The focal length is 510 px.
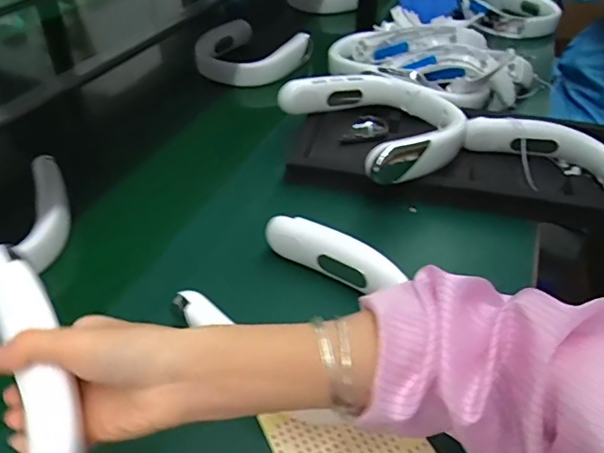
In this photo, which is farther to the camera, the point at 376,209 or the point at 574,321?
the point at 376,209

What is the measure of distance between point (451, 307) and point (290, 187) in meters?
0.41

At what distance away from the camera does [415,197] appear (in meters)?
0.64

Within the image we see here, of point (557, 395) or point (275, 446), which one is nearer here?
point (557, 395)

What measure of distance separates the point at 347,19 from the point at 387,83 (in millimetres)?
513

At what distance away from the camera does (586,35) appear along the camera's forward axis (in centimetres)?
112.6

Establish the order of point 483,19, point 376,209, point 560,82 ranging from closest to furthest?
point 376,209 → point 483,19 → point 560,82

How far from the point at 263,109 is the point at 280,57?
0.11 m

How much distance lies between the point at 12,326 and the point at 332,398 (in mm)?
194

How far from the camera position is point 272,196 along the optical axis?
0.69 meters

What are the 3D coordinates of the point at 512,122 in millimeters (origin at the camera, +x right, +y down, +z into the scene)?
(275, -136, 681)

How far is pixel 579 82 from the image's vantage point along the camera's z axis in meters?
1.20

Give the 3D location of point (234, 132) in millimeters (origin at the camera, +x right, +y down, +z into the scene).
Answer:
(-121, -168, 910)

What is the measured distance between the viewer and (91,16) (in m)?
2.11

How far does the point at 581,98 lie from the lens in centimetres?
119.8

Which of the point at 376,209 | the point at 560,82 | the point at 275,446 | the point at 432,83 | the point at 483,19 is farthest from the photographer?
the point at 560,82

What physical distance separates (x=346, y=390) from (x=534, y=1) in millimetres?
1148

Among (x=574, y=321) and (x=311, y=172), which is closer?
(x=574, y=321)

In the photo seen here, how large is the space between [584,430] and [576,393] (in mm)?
18

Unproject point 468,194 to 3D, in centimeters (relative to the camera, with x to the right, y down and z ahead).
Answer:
(20.1, -3.9, 62.4)

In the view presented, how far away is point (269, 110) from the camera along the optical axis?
2.833 ft

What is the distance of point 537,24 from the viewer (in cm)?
118.8

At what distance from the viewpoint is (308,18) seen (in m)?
1.31
